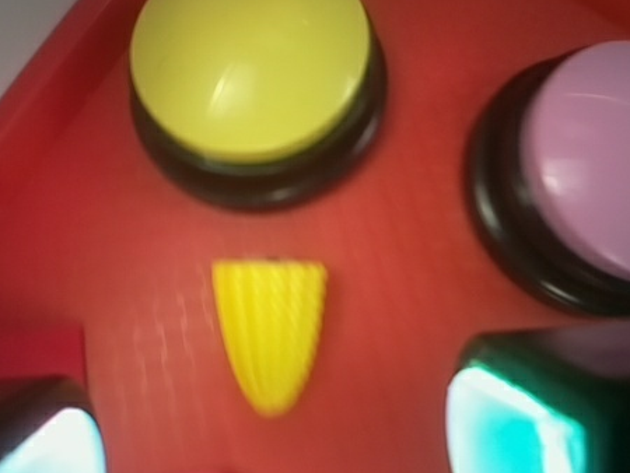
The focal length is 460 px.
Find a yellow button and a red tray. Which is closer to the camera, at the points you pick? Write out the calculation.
Yellow button: at (251, 41), depth ≈ 13.0 cm
Red tray: at (52, 226), depth ≈ 16.1 cm
Comparison: 13.0 < 16.1
Closer: yellow button
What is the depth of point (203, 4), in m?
0.133
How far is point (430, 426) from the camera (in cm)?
14.2
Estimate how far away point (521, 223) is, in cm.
13.3
